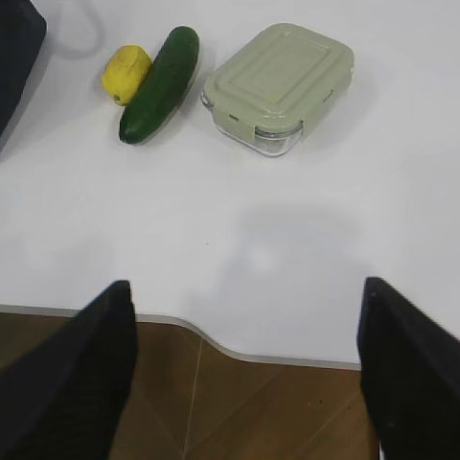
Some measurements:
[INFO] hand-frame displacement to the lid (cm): 3.6 right, 0.6 up, 32.8 forward
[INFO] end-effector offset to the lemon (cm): 10.8 left, 1.1 up, 38.9 forward
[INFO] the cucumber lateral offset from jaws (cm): 7.4 left
